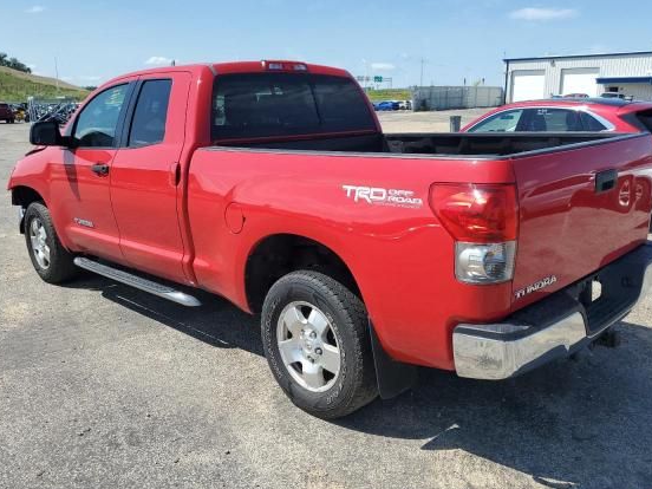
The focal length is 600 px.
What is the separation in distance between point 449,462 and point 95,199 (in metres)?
3.31

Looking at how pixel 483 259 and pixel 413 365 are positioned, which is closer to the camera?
pixel 483 259

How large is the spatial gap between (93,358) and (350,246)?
235 cm

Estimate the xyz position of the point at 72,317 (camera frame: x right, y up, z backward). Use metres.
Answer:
(-2.13, -0.61, -5.06)

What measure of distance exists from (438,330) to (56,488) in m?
1.94

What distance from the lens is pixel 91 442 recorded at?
323cm

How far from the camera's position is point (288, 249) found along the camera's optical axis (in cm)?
367

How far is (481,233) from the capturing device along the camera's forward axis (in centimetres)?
245

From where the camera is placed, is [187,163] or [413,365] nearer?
[413,365]

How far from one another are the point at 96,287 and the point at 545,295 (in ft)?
14.5

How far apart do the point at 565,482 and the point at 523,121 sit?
20.0 ft

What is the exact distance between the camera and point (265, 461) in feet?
10.00

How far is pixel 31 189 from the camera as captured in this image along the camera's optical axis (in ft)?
19.3

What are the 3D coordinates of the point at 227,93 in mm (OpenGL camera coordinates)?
(-670, 1024, -4076)

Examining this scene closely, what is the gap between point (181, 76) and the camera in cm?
407

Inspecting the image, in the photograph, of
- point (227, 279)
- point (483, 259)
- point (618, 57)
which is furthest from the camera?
point (618, 57)

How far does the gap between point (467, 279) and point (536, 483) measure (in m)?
1.11

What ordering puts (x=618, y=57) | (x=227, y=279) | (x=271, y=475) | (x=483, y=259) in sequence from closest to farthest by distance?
(x=483, y=259) < (x=271, y=475) < (x=227, y=279) < (x=618, y=57)

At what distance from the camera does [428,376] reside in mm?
3924

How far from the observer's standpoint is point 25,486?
287 centimetres

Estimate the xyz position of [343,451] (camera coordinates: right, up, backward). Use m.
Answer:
(0.09, -1.07, -3.13)

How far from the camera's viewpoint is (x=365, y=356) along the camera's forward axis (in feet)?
10.1
